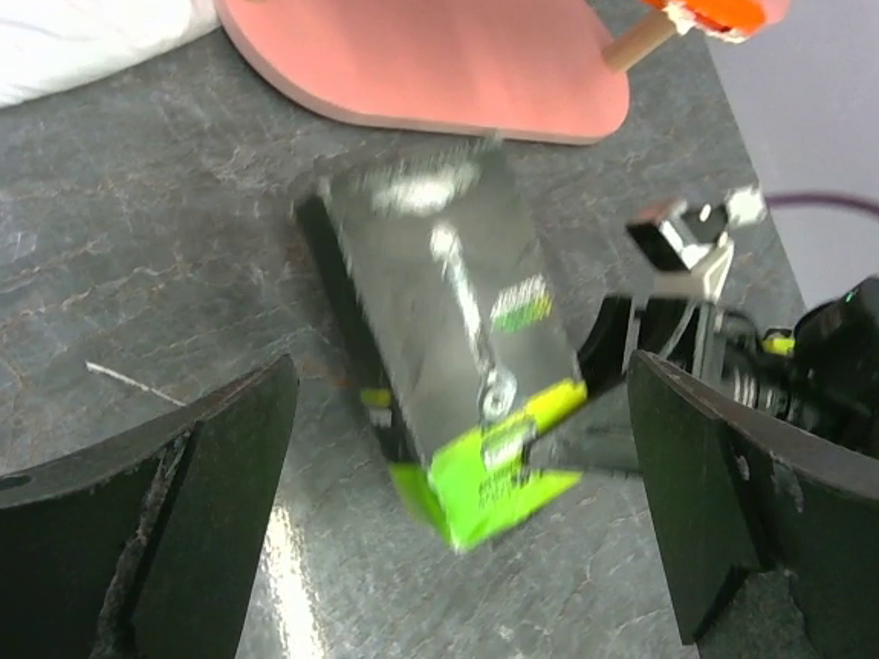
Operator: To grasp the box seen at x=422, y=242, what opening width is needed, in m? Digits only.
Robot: 0.107
